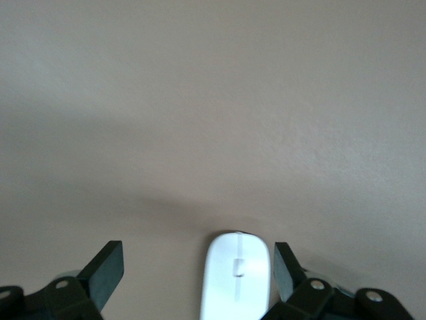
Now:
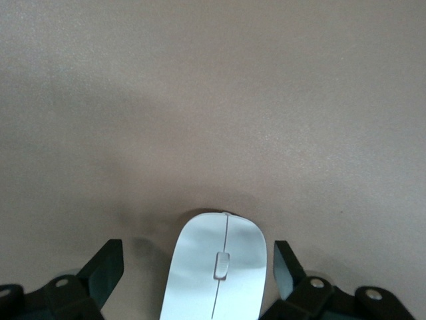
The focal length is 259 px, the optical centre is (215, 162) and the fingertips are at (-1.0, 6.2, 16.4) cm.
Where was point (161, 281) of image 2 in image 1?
[195, 284]
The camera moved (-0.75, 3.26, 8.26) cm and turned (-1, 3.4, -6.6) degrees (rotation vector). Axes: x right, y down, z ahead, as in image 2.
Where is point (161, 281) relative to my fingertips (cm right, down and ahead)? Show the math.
In image 1: (195, 284)
Lens distortion: small
With the camera's turn undone = (195, 284) rotated by (1, -3.4, 6.6) degrees = (166, 275)
Parallax in y = 275 - 281 = -6 px, too small to triangulate
Depth by eye ≈ 15.8 cm
Right of the camera = (x - centre x) × depth / focal length = (161 - 215) × 15.8 / 259 = -3.3 cm
Down from the camera = (y - centre y) × depth / focal length = (281 - 162) × 15.8 / 259 = 7.3 cm
From the fingertips = (right, down, depth) - fingertips = (-3.3, 7.3, 15.8) - (-1.0, 6.2, 16.4) = (-2.3, 1.1, -0.6) cm
Would closing now pinch that exact spot? maybe
